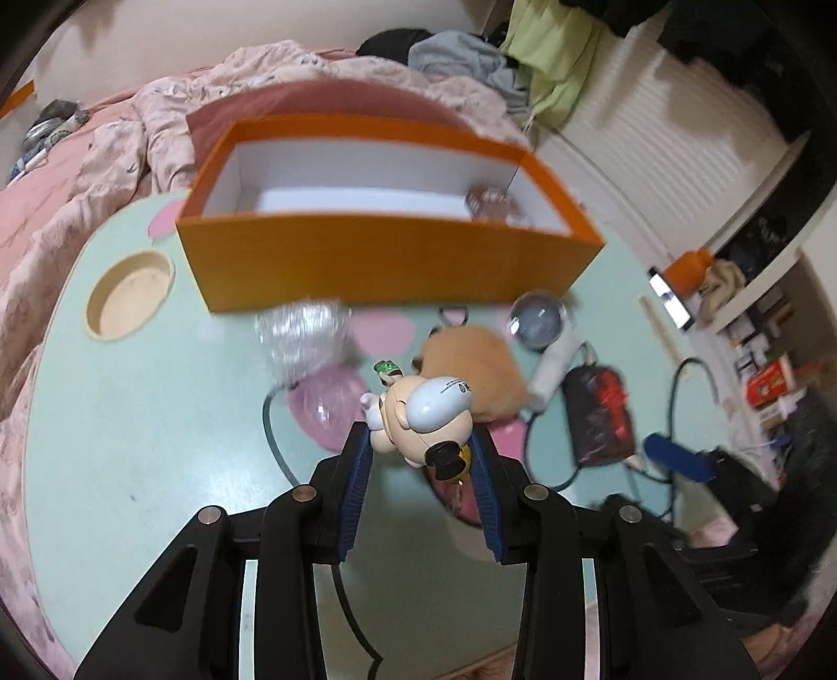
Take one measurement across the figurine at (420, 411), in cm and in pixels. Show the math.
Physical size ≈ 3.0 cm
Opposite edges: (407, 462), (429, 378)
Size in the image = √((429 − 407)² + (462 − 378)²) = 87 px
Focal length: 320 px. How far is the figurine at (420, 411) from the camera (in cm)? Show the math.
Depth = focal length × physical size ÷ size in the image = 320 × 3.0 ÷ 87 = 11.0 cm
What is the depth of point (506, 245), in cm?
16.3
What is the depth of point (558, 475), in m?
0.157
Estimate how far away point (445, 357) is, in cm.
14.5
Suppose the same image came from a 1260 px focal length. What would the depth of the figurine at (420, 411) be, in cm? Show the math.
Depth = focal length × physical size ÷ size in the image = 1260 × 3.0 ÷ 87 = 43.4 cm
